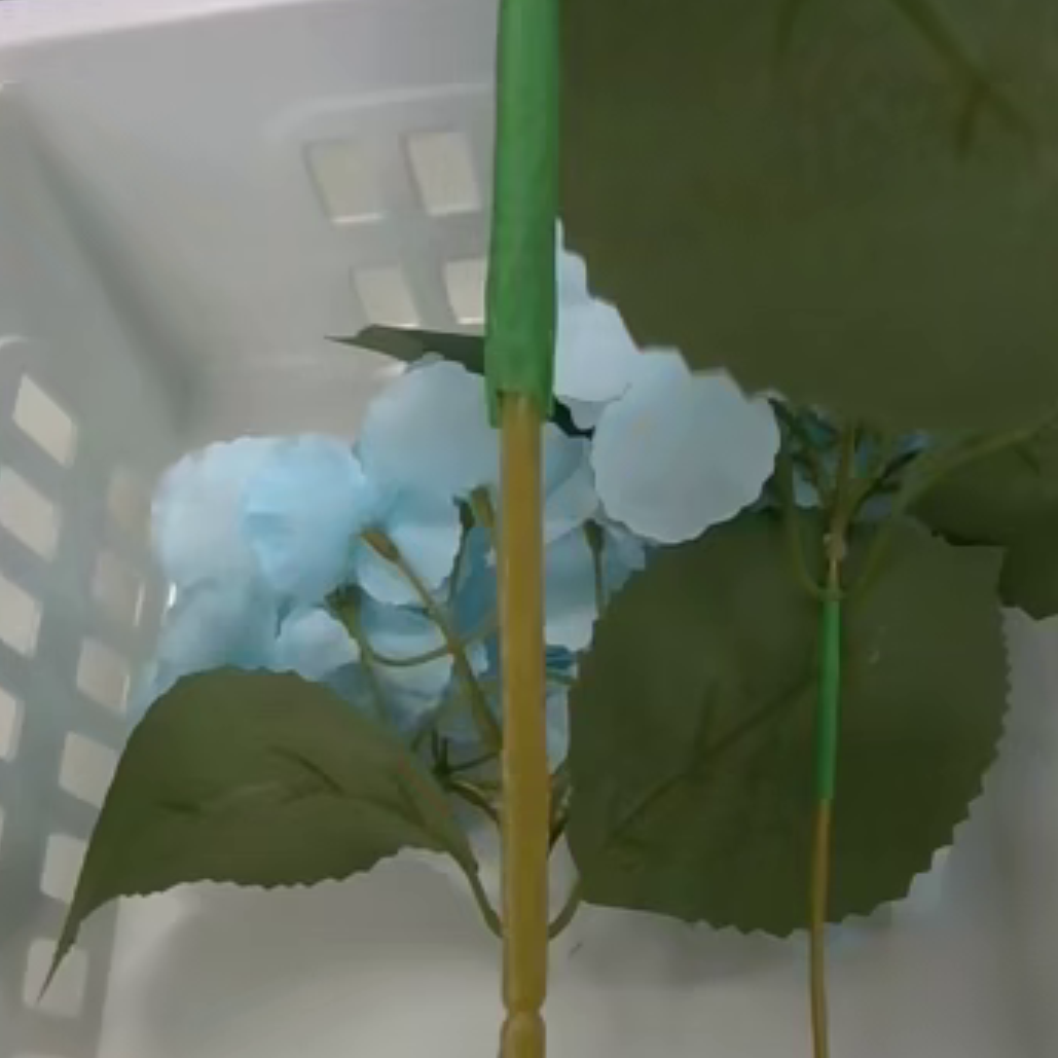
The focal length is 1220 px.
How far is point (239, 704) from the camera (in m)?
0.233
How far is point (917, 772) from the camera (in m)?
0.253
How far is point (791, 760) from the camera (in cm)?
25.1
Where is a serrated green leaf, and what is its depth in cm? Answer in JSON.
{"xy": [220, 775], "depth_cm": 23.7}
